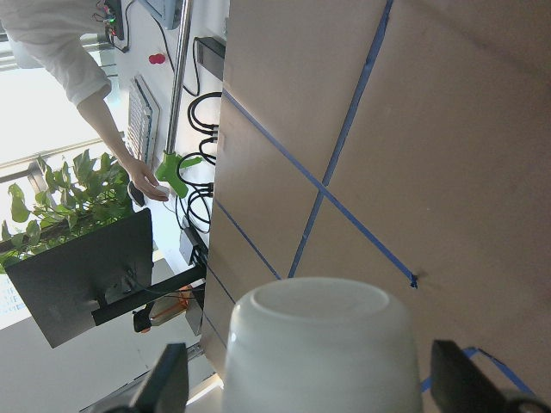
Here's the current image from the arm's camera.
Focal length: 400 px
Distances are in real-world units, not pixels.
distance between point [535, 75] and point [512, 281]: 6.8 in
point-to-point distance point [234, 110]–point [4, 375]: 87.9 in
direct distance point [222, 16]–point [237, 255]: 17.1 in
